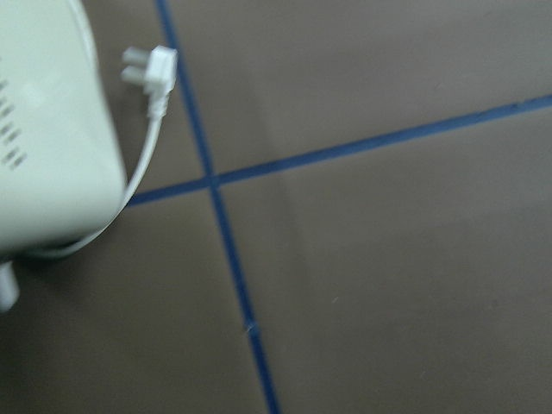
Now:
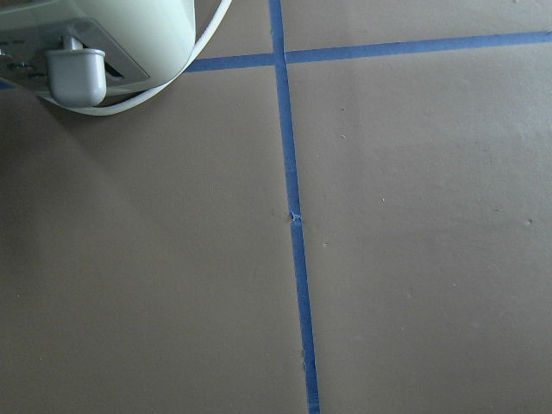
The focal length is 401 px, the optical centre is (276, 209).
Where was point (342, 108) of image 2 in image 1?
[279, 219]
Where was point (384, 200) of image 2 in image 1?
[334, 302]
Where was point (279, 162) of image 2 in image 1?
[227, 279]
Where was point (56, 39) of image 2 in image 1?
out of view
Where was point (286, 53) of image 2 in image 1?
[217, 176]
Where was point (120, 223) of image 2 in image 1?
[92, 354]
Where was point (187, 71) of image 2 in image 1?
[126, 207]
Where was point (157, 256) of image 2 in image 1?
[129, 380]
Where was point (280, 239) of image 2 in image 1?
[239, 352]
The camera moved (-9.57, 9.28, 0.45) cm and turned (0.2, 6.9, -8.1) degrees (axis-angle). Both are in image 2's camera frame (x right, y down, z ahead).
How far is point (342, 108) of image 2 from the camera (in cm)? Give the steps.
Same point in image 1: (279, 219)
Lens distortion: small
Corrected for the turn = (279, 219) rotated by (-0.2, -6.9, 8.1) degrees = (229, 217)
Disparity in x = 229 − 342 = -113 px
Pixels from centre = 229 − 276 = -47 px
Depth = (focal length × move right − pixels from centre × move ahead) ÷ disparity = (401 × (-9.57) − (-47) × 0.45) ÷ (-113) = (-3837.57 − (-21.15)) ÷ (-113) = -3816.42 ÷ (-113) = 33.8 cm
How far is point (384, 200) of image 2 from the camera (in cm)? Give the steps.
Same point in image 1: (334, 302)
Lens distortion: small
Corrected for the turn = (334, 302) rotated by (-0.2, -6.9, 8.1) degrees = (272, 307)
Disparity in x = 272 − 384 = -112 px
Pixels from centre = 272 − 276 = -4 px
Depth = (focal length × move right − pixels from centre × move ahead) ÷ disparity = (401 × (-9.57) − (-4) × 0.45) ÷ (-112) = (-3837.57 − (-1.8)) ÷ (-112) = -3835.77 ÷ (-112) = 34.2 cm
